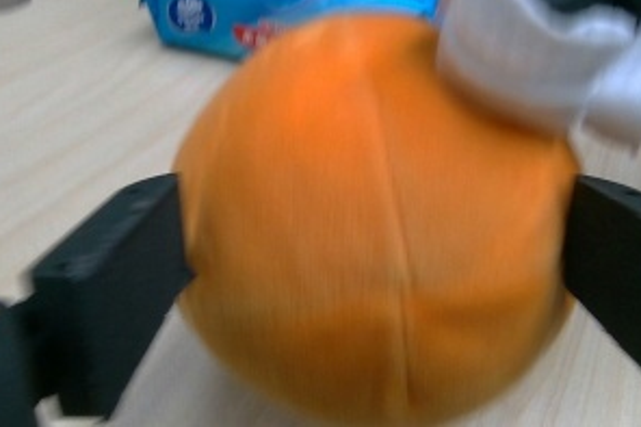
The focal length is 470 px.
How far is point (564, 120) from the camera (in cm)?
9.0
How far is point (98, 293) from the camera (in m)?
0.06
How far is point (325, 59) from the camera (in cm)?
8.9
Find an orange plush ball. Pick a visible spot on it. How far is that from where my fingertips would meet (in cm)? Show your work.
Where the fingertips would meet: pixel (371, 198), depth ~ 11.4 cm
Orange plush ball: pixel (373, 300), depth ~ 7.5 cm
Forward = object depth - fingertip depth = 7.5 - 11.4 = -3.9 cm
Right of the fingertips ~ -0.3 cm
Down from the fingertips ~ 1.4 cm
Straight-line distance = sqrt(forward**2 + right**2 + down**2) = sqrt((-3.9)**2 + (-0.3)**2 + 1.4**2) = 4.2 cm
